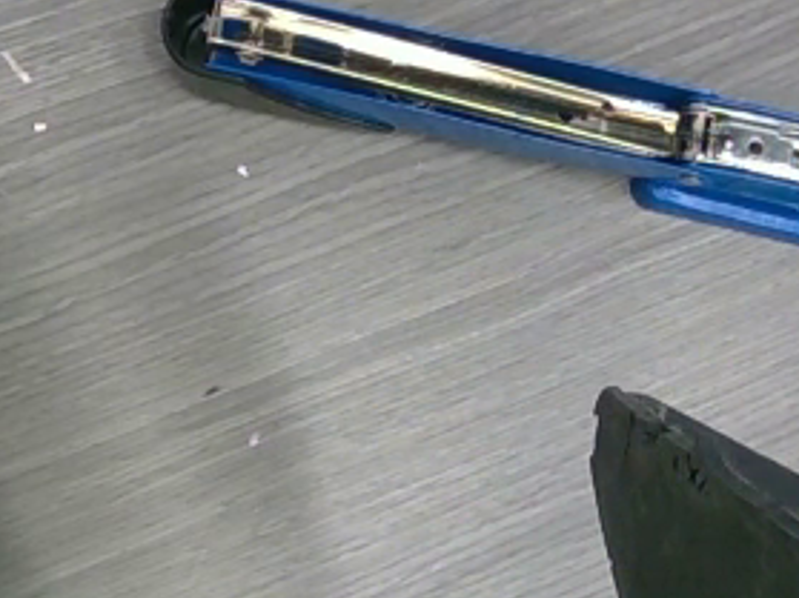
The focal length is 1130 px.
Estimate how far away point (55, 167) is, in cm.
30.2
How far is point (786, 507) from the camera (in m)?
0.099
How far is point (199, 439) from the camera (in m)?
0.299
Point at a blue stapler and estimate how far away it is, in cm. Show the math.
Position in the image: (754, 170)
Opposite edges: (653, 207), (682, 87)
Size in pixels = sqrt((682 - 653)^2 + (207 - 87)^2) = 123 px
Real size: about 3.4 cm
Distance from the camera = focal length * real size / size in pixels = 1130 * 3.4 / 123 = 31.2 cm
